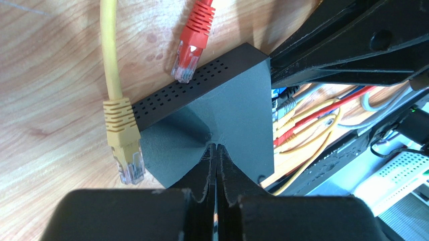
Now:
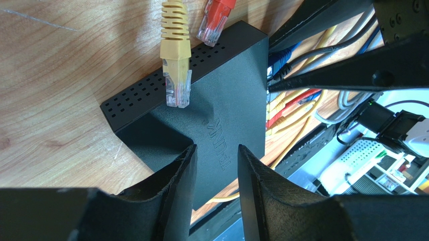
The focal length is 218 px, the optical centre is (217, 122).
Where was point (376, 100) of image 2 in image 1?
[422, 107]
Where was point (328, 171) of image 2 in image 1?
[364, 186]
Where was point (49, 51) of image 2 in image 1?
[21, 35]
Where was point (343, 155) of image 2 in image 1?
[381, 169]
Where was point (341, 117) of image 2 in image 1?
[373, 122]
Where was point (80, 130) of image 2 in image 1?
[65, 120]
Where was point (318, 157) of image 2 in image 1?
[350, 169]
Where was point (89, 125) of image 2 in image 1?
[75, 115]
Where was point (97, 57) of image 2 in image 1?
[74, 44]
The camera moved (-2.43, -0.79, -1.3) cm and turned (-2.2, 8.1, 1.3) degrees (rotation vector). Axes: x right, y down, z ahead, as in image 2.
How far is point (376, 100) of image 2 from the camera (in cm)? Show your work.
Same point in image 1: (422, 107)
Lens distortion: small
With the camera's turn undone = (422, 107) rotated by (2.2, -8.1, -1.3) degrees = (371, 97)
Parallax in x = 371 − 376 = -5 px, too small to triangulate
Estimated depth ≈ 57.2 cm
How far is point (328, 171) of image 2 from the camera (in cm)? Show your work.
Same point in image 1: (364, 186)
Lens distortion: small
With the camera's turn undone = (364, 186) rotated by (2.2, -8.1, -1.3) degrees = (323, 170)
Parallax in x = 323 − 328 = -5 px, too small to triangulate
Estimated depth ≈ 87.2 cm
